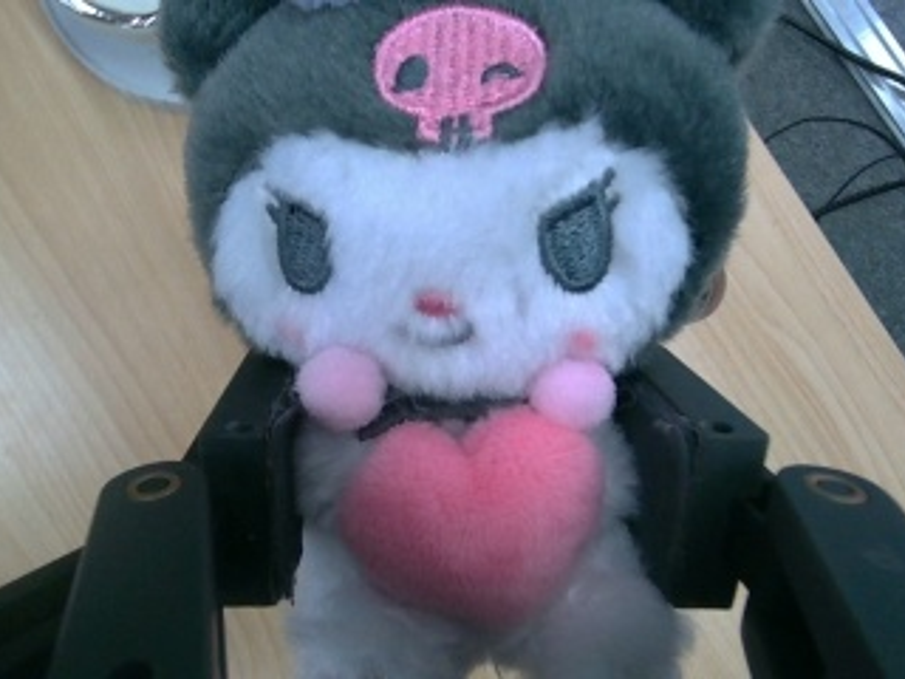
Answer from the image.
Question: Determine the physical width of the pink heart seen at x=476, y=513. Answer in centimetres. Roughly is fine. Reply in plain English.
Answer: The width of the pink heart seen at x=476, y=513 is 3 cm.

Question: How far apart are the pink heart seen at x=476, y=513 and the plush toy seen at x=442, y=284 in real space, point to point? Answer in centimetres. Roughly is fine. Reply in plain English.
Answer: Going straight from the pink heart seen at x=476, y=513 to the plush toy seen at x=442, y=284 covers 3 cm.

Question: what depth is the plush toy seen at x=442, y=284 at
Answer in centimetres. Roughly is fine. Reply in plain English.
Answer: The camera is separated from the plush toy seen at x=442, y=284 by 7 cm.

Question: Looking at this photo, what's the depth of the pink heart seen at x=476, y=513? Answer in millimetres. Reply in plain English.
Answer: The z-distance from the camera to the pink heart seen at x=476, y=513 is 72 mm.

